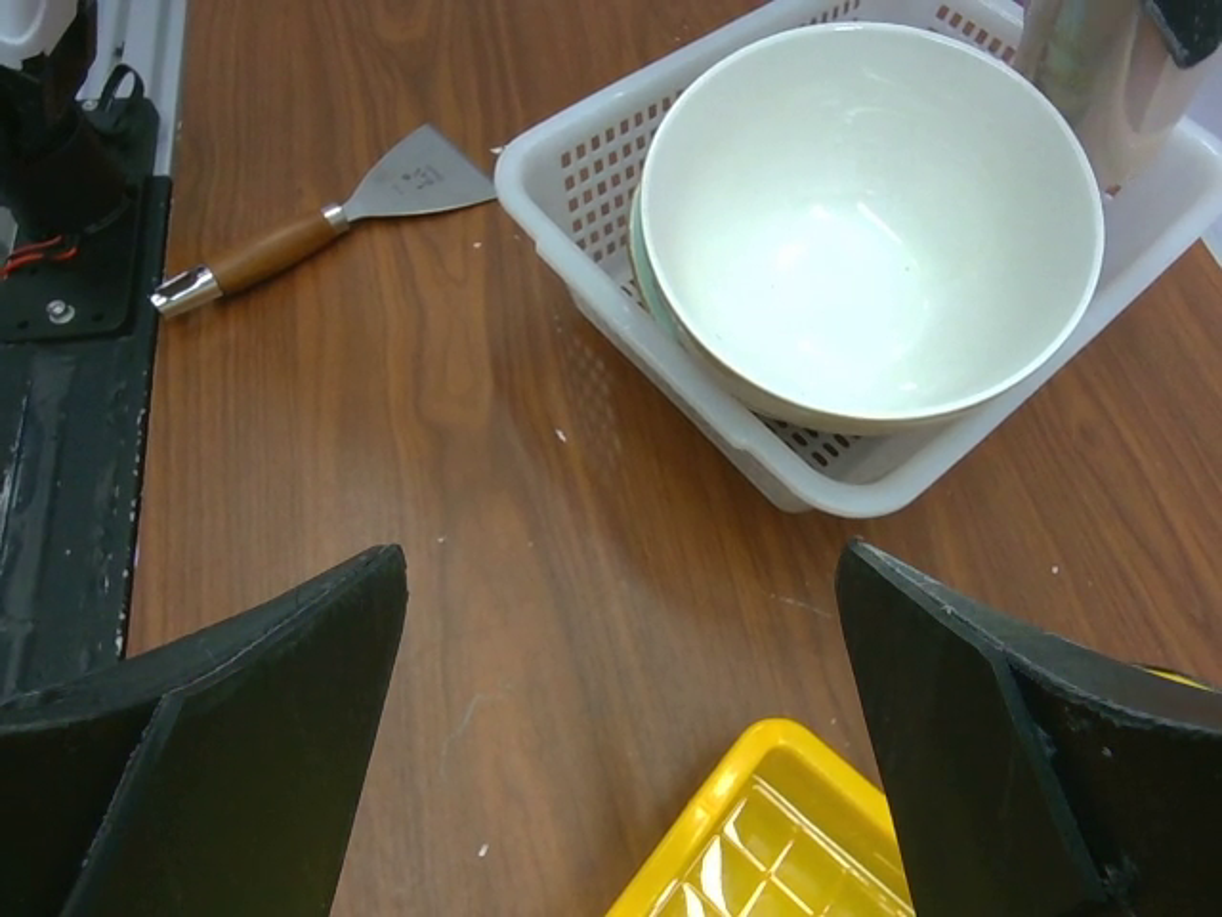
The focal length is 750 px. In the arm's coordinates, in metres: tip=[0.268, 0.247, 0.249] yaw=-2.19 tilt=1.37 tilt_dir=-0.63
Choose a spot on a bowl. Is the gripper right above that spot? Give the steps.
Bowl: at (871, 239)
Going straight down, the gripper lands at: (588, 739)
Offset right in the image ≈ 0.127 m
Offset up in the image ≈ 0.212 m
Image right, in the arm's axes = (cos(yaw), sin(yaw)) = (cos(-2.19), sin(-2.19)) = (-0.580, -0.814)
Image up, in the arm's axes = (-sin(yaw), cos(yaw)) = (0.814, -0.580)
Move = offset right × image right + offset up × image up = 0.127 × (-0.580, -0.814) + 0.212 × (0.814, -0.580) = (0.099, -0.226) m
New position = tip + move = (0.268, 0.247) + (0.099, -0.226) = (0.367, 0.021) m
Distance to move = √(0.099² + (-0.226)²) = 0.247 m
Lined up (within 0.02 m)? 0.247 ≥ 0.02, so no
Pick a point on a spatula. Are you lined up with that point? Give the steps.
Spatula: at (426, 176)
Going straight down, the gripper lands at: (588, 739)
Offset right in the image ≈ -0.119 m
Offset up in the image ≈ 0.356 m
Image right, in the arm's axes = (cos(yaw), sin(yaw)) = (cos(-2.19), sin(-2.19)) = (-0.580, -0.814)
Image up, in the arm's axes = (-sin(yaw), cos(yaw)) = (0.814, -0.580)
Move = offset right × image right + offset up × image up = -0.119 × (-0.580, -0.814) + 0.356 × (0.814, -0.580) = (0.359, -0.110) m
New position = tip + move = (0.268, 0.247) + (0.359, -0.110) = (0.627, 0.137) m
Distance to move = √(0.359² + (-0.110)²) = 0.375 m
Lined up (within 0.02 m)? 0.375 ≥ 0.02, so no
